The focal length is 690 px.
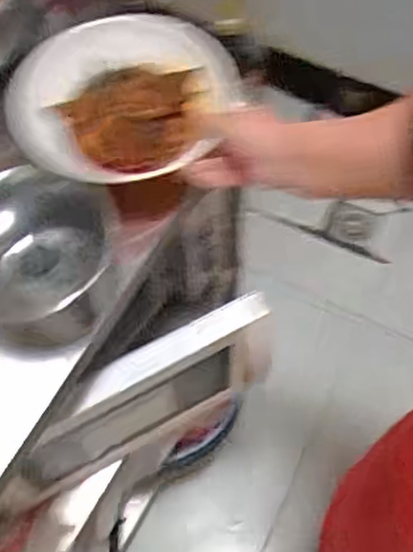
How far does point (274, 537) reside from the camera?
52.63 inches

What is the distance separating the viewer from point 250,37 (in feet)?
4.742

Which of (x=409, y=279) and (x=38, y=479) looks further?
(x=409, y=279)

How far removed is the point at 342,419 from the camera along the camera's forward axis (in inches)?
53.24

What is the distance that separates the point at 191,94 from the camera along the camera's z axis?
2.186 feet

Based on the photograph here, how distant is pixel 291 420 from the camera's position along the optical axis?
1353 mm

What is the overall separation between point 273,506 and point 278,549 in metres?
0.079

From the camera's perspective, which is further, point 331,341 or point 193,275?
point 331,341

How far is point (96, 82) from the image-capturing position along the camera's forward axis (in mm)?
656

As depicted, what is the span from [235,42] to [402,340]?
0.723 meters

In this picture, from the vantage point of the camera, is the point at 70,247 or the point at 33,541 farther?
the point at 33,541

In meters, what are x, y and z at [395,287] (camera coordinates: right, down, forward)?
(0.408, 0.025, 1.467)

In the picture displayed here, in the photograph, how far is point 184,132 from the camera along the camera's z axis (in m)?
0.645

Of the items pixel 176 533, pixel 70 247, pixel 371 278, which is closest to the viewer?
pixel 70 247

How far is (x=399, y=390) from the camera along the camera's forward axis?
1.337 m

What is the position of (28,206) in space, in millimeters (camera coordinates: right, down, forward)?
(-161, -63, 631)

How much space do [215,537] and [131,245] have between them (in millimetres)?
854

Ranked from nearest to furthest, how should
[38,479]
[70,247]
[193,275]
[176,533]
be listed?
1. [70,247]
2. [38,479]
3. [193,275]
4. [176,533]

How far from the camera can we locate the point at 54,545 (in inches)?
33.50

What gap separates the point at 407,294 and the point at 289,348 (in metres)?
0.311

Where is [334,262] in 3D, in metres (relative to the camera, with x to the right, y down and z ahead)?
(0.272, -0.029, 1.450)

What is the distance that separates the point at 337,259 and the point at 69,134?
91.5 centimetres

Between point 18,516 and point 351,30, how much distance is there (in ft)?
3.651
